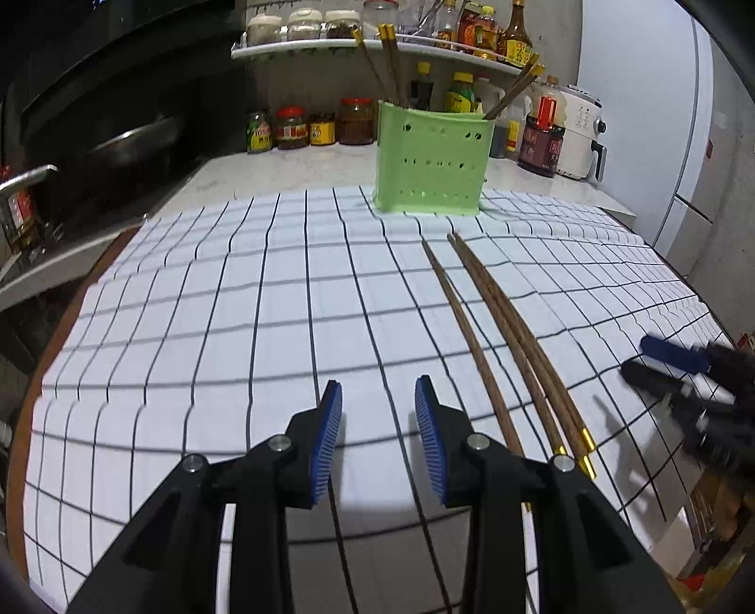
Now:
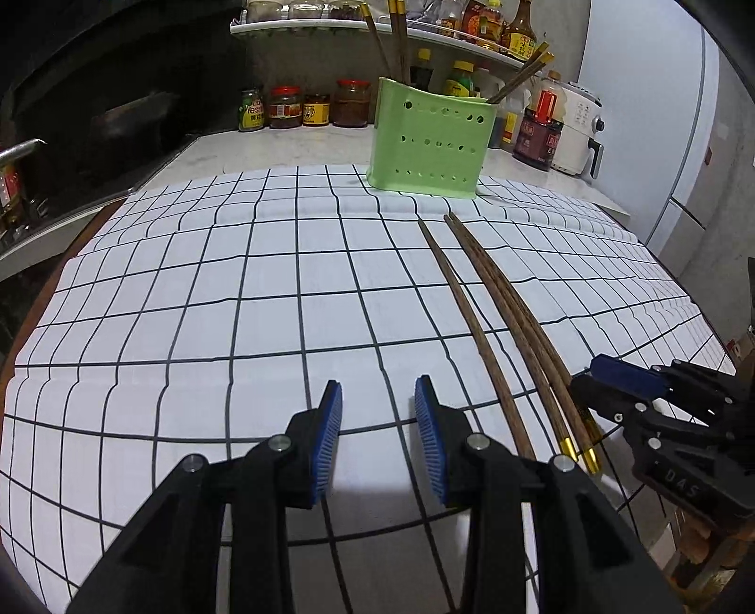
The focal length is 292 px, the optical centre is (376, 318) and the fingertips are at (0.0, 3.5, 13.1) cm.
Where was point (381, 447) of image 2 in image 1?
[383, 458]
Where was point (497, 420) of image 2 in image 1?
[493, 432]
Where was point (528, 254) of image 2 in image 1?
[529, 268]
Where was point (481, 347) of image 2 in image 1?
[479, 363]
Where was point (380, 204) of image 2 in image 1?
[385, 227]
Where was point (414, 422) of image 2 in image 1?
[414, 433]
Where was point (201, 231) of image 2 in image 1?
[217, 259]
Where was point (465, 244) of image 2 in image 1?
[467, 263]
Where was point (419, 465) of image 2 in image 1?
[419, 473]
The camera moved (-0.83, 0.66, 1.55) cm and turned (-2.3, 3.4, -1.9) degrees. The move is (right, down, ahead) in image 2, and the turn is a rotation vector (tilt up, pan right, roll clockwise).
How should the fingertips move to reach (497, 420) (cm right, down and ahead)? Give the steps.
In image 1: (493, 432)
Lens distortion: large, but it mostly cancels out here
Without the rotation = (493, 432) rotated by (2.3, -3.4, 1.9) degrees = (468, 420)
Disparity in x = 468 - 497 = -29 px
Pixels from centre = 468 - 376 = 92 px
Depth = (focal length * move right - pixels from centre * move ahead) / disparity = (292 * (-0.83) - 92 * 1.55) / (-29) = (-242.36 - 142.6) / (-29) = -384.96 / (-29) = 13.3 cm
Right of the camera ~ 6.1 cm
Down from the camera ~ 5.2 cm
Offset = (right, down, depth) - fingertips = (6.1, 5.2, 13.3) - (0.0, 3.5, 13.1) = (6.1, 1.7, 0.2) cm
Would closing now pinch that exact spot? no
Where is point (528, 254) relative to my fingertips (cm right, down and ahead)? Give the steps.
In image 1: (529, 268)
Lens distortion: large, but it mostly cancels out here
Without the rotation = (529, 268) rotated by (2.3, -3.4, 1.9) degrees = (510, 262)
Disparity in x = 510 - 528 = -18 px
Pixels from centre = 510 - 376 = 134 px
Depth = (focal length * move right - pixels from centre * move ahead) / disparity = (292 * (-0.83) - 134 * 1.55) / (-18) = (-242.36 - 207.7) / (-18) = -450.06 / (-18) = 25.0 cm
Right of the camera ~ 14.6 cm
Down from the camera ~ -6.2 cm
Offset = (right, down, depth) - fingertips = (14.6, -6.2, 25.0) - (0.0, 3.5, 13.1) = (14.6, -9.7, 11.9) cm
Would closing now pinch that exact spot? no
